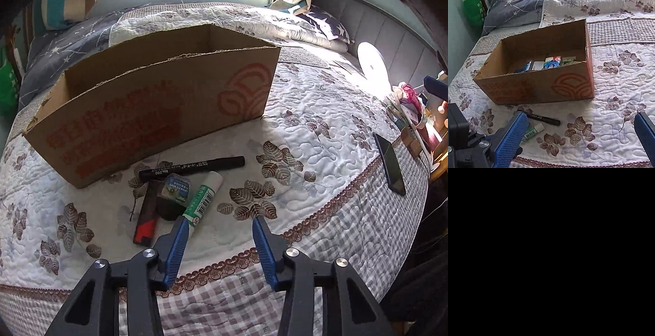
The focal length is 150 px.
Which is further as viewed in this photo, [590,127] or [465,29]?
[465,29]

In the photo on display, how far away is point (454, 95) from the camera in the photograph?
580 millimetres

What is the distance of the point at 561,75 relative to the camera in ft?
1.029

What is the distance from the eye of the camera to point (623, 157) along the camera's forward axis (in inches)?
9.54

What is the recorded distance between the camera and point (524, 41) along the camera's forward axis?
51.6 centimetres

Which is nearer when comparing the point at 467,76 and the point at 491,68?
the point at 491,68

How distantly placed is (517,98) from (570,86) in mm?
163

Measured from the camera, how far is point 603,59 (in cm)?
44.2

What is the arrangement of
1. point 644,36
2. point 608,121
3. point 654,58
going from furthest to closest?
1. point 644,36
2. point 654,58
3. point 608,121

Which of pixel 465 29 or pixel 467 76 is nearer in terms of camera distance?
pixel 467 76

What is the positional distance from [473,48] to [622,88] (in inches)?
34.23

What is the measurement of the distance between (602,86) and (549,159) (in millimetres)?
235

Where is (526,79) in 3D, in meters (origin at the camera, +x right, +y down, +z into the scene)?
(-0.058, -0.010, 0.337)

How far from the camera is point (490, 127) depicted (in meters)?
0.412

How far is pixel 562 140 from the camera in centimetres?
32.1

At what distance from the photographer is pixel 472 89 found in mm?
570

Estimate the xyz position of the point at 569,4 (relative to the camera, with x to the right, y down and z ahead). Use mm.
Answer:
(85, -427, 699)

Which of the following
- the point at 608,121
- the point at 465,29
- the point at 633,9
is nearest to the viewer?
the point at 608,121

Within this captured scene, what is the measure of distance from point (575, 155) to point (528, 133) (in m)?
0.126

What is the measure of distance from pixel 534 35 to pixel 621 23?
1.211ft

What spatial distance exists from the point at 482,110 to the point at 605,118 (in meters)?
0.394

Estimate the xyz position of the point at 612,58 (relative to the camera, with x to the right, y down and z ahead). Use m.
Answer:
(0.192, -0.080, 0.433)

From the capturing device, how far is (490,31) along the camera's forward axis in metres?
0.936
